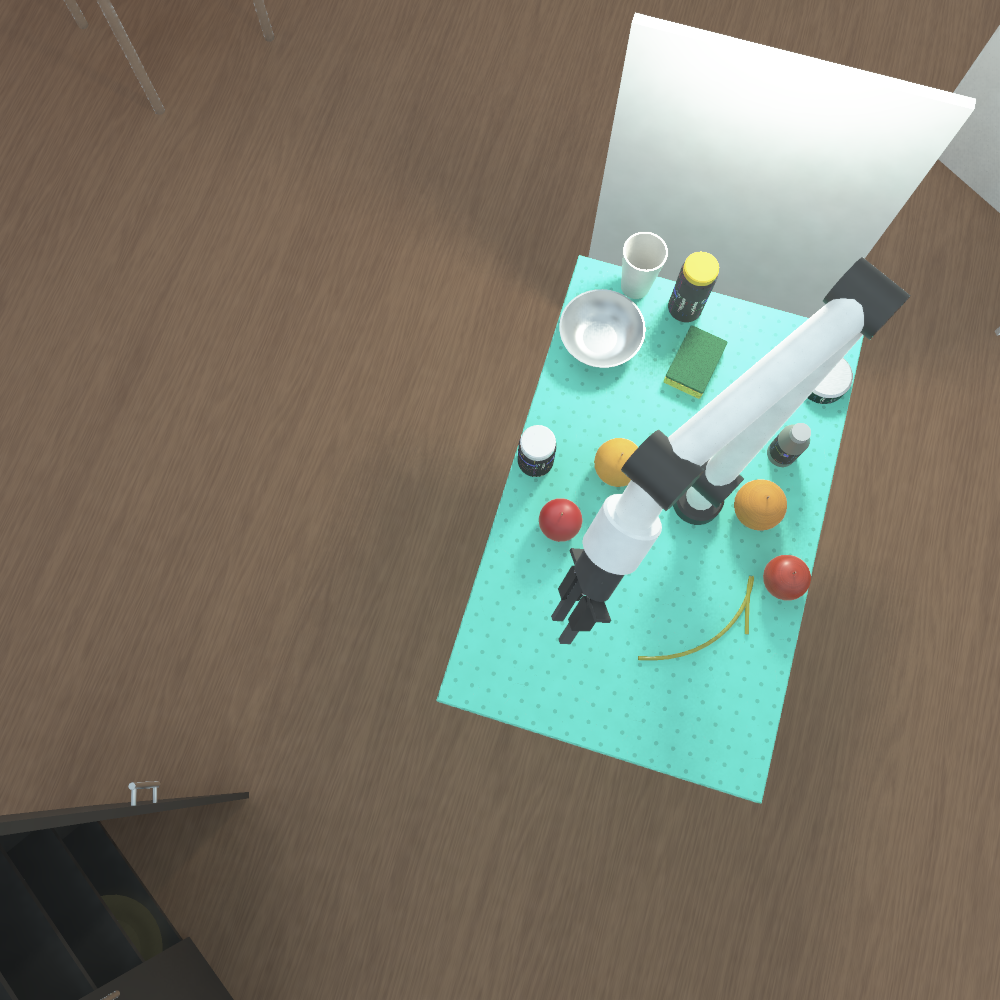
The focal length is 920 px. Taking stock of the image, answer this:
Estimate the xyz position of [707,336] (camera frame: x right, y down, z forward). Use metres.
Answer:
(0.351, -0.277, 1.556)

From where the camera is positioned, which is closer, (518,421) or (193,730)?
(193,730)

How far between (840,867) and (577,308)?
1.374m

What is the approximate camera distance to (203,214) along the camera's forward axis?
8.101 feet

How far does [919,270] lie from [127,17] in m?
2.328

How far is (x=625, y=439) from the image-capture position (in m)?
1.475

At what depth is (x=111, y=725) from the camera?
82.83 inches

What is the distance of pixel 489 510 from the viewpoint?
2.248 meters

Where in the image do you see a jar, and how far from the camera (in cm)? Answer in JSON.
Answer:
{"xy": [693, 286], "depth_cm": 147.7}

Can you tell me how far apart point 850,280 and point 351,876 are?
1645 mm

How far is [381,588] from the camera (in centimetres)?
219.4

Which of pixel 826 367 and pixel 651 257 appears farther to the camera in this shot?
pixel 651 257

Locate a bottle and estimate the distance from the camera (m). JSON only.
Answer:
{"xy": [789, 444], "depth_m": 1.447}

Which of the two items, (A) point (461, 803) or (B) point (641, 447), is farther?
(A) point (461, 803)

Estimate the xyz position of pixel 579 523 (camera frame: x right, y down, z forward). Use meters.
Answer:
(0.125, 0.037, 1.445)

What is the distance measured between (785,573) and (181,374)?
1618 millimetres

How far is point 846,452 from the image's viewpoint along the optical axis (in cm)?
229.4

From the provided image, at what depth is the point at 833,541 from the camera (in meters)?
2.231

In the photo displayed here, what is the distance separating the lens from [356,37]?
2.630m
